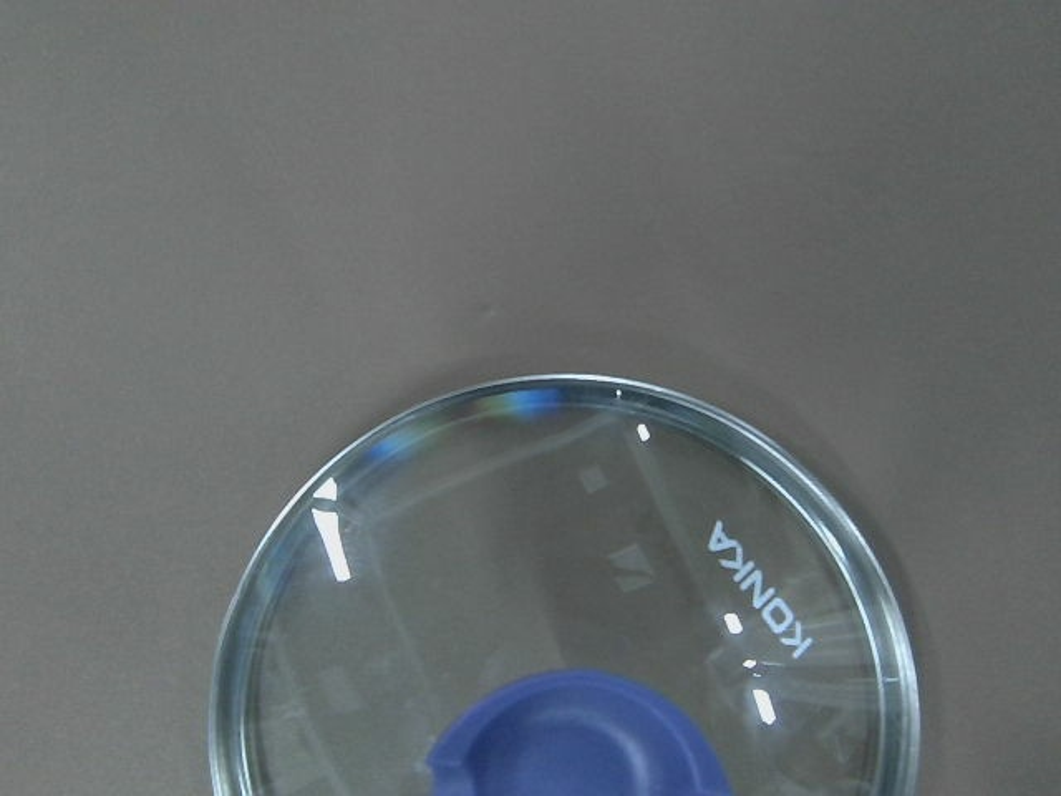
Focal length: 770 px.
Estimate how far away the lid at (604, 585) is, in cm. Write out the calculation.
Actual size: about 17.0 cm
Edge pixels: (239, 585), (891, 585)
Apparent size = 891 - 239 = 652 px
Distance from the camera = focal length * actual size / apparent size = 770 * 17.0 / 652 = 20.1 cm
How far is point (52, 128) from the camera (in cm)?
19.9
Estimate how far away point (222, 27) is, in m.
0.199
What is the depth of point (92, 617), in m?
0.203
